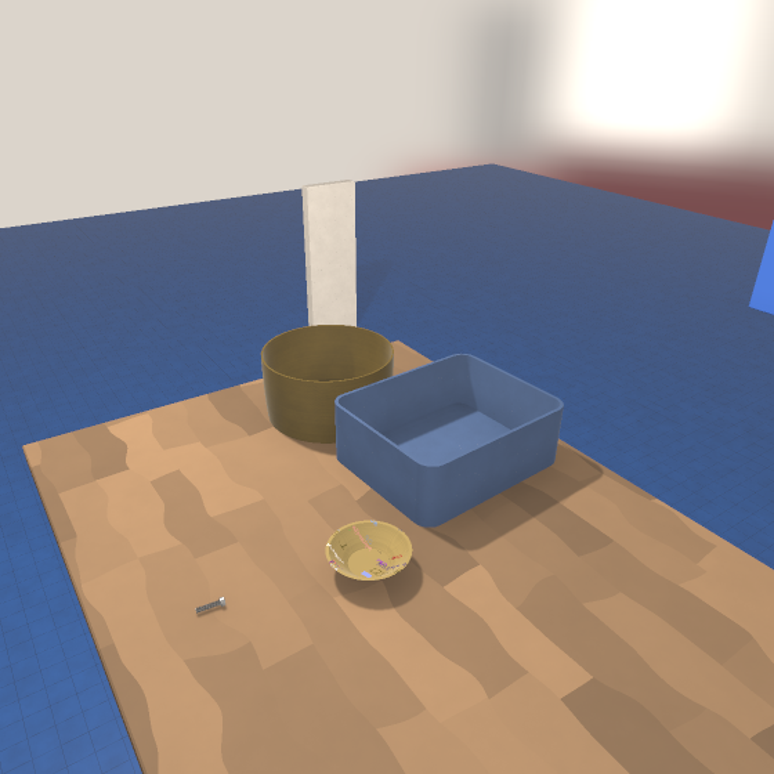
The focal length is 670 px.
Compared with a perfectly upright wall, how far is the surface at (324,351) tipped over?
2 deg.
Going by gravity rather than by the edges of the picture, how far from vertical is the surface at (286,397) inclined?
1 deg.
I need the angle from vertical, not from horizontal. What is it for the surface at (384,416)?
0 deg.
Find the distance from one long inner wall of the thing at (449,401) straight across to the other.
196 millimeters.
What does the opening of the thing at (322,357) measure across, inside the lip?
191 millimeters.
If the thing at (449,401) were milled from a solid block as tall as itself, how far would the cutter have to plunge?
85 millimeters.
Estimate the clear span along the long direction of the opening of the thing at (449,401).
241 millimeters.
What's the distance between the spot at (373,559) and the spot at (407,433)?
268 millimeters.
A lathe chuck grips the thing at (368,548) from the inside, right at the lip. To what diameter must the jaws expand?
88 millimeters.
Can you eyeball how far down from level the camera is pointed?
29 deg.
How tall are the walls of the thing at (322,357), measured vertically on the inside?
96 millimeters.
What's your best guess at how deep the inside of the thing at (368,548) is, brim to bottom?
20 millimeters.
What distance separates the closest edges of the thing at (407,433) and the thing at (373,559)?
45 millimeters.
